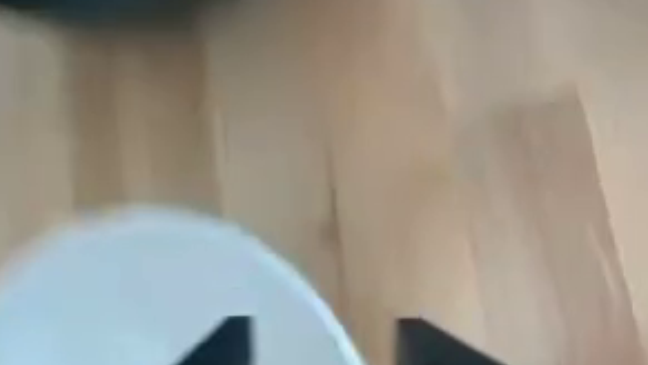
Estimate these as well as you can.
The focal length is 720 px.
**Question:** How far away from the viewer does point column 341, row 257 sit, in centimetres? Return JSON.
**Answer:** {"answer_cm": 25.8}

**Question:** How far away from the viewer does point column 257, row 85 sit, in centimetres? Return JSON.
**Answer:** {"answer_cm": 28.8}

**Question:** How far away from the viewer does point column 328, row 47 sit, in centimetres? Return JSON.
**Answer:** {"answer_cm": 28.2}

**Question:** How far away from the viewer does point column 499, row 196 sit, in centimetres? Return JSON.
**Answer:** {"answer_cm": 24.5}

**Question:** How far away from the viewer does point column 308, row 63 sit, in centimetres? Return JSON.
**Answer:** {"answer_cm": 28.3}

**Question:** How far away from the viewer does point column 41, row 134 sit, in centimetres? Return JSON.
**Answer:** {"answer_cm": 32.1}

